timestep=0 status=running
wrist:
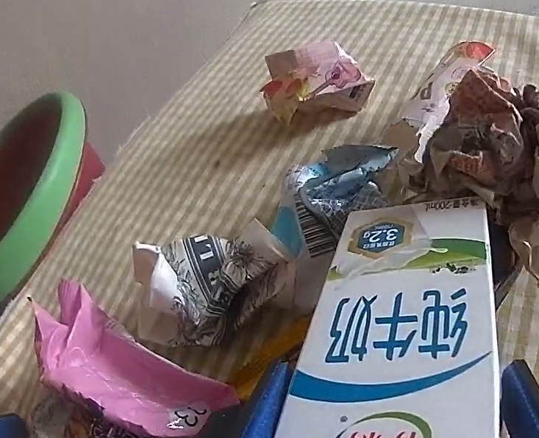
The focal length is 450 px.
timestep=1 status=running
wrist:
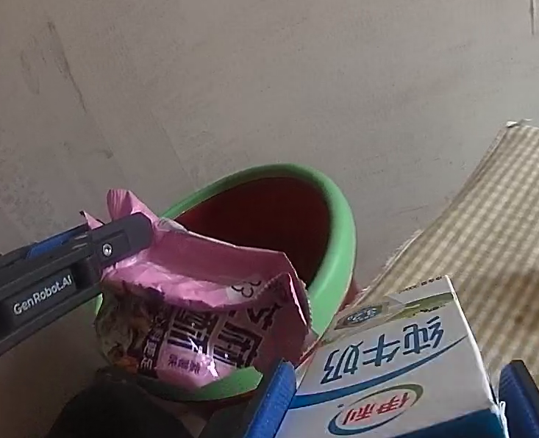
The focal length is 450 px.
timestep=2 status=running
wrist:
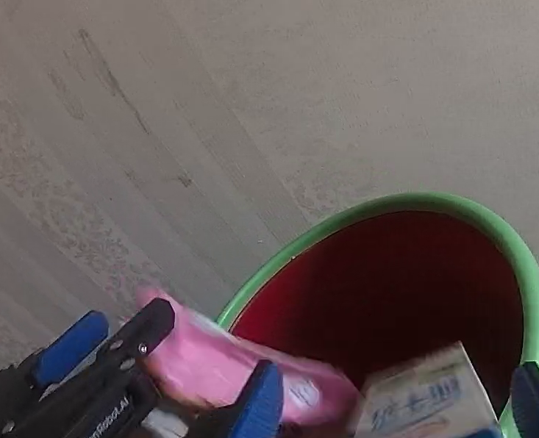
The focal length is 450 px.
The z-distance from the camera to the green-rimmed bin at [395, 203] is 32.3 cm.
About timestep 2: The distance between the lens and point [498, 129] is 42.4 cm.
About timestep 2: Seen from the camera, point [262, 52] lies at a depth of 37.7 cm.
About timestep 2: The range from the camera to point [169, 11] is 35.1 cm.
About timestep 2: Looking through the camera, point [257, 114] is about 41.3 cm away.
